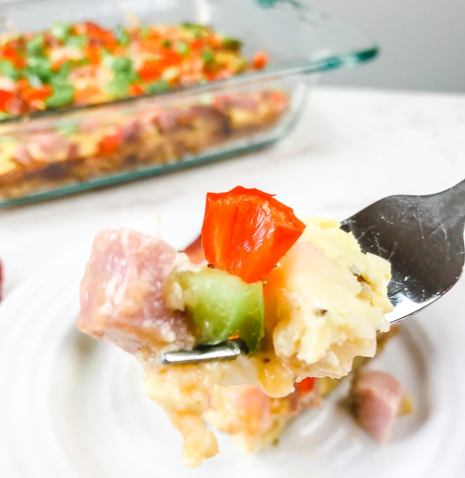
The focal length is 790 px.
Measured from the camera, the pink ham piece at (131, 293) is 13 cm away.
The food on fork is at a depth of 13 cm.
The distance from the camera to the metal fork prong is 14 cm.
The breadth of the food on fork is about 5 cm.
